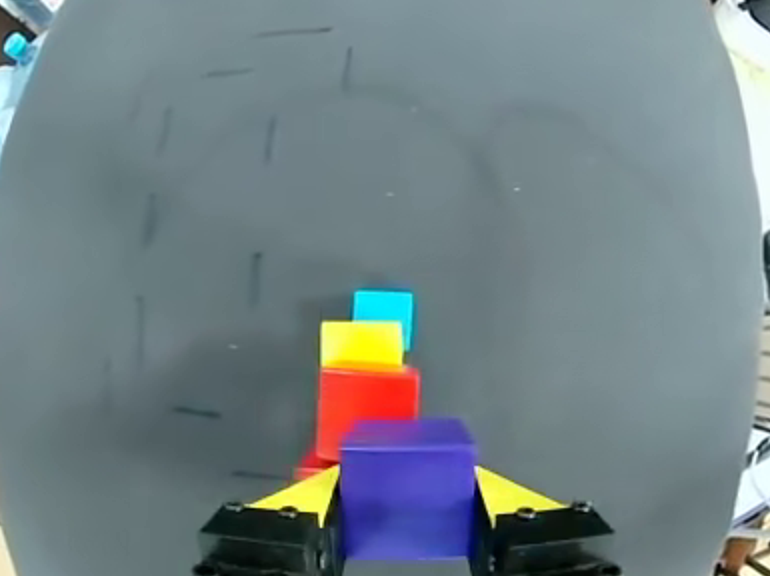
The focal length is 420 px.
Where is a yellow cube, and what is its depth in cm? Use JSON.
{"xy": [349, 343], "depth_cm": 15.6}
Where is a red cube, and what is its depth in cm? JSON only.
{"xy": [361, 393], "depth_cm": 12.8}
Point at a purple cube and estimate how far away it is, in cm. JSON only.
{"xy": [407, 483], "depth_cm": 9.1}
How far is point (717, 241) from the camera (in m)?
0.253
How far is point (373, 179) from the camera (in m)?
0.247
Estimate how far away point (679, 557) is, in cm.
24.7
